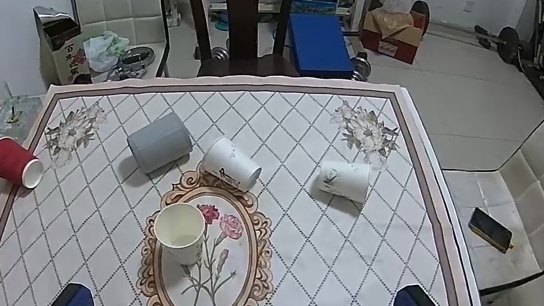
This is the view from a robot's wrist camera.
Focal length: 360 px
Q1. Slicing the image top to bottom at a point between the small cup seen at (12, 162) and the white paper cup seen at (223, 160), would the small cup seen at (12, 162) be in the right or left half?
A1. left

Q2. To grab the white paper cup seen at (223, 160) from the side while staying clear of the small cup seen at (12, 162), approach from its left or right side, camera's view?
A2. right

